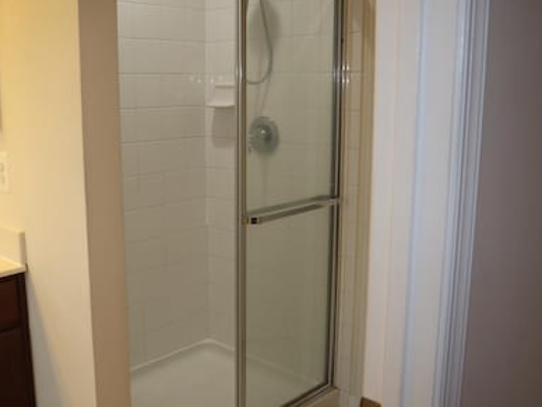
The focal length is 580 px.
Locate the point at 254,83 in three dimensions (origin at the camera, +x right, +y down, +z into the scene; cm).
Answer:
(-7, -52, 250)

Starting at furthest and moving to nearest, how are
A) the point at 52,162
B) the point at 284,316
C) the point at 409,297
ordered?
the point at 284,316 → the point at 52,162 → the point at 409,297

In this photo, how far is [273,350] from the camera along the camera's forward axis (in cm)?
276

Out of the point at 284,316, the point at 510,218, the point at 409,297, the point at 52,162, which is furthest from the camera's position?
the point at 284,316

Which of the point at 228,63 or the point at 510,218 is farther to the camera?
the point at 228,63

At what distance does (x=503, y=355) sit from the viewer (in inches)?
45.9

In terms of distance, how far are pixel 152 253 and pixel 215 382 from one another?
772 mm

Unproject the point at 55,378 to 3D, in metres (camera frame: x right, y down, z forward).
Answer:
(-0.72, 0.58, 1.87)

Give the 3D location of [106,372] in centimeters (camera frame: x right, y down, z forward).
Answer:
(-50, 52, 173)

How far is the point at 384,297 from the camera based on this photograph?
0.93m

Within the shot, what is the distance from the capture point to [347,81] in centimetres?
272

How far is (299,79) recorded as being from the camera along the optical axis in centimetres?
267

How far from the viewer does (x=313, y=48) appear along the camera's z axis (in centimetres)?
267

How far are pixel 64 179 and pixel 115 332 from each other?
0.49 metres

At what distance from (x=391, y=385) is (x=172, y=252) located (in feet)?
7.94

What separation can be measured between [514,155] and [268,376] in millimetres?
1920

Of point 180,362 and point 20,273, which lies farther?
point 180,362

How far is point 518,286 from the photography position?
1.19 m

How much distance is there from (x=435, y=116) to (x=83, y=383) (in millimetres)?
1393

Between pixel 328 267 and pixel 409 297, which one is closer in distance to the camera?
pixel 409 297

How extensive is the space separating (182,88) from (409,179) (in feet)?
7.99

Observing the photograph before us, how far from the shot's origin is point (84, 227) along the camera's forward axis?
161 cm

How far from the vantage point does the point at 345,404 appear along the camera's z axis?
9.54 ft
